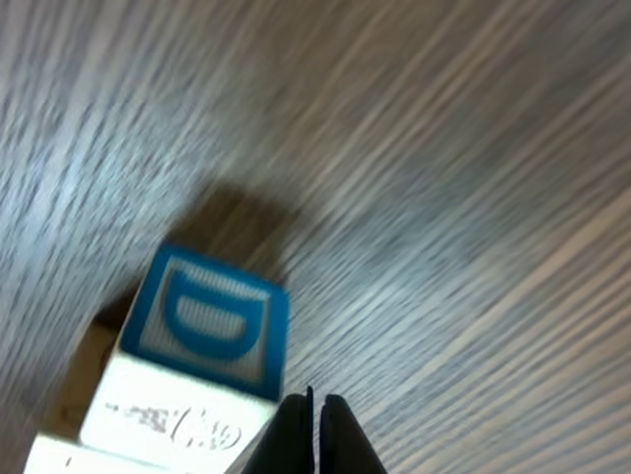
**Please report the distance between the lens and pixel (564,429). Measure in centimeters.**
14.3 centimeters

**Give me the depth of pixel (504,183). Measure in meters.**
0.094 meters

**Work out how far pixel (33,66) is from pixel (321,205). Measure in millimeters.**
55 millimeters

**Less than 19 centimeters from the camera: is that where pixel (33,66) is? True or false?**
true

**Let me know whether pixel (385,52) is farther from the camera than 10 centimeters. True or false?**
false

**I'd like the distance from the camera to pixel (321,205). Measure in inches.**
3.8 inches

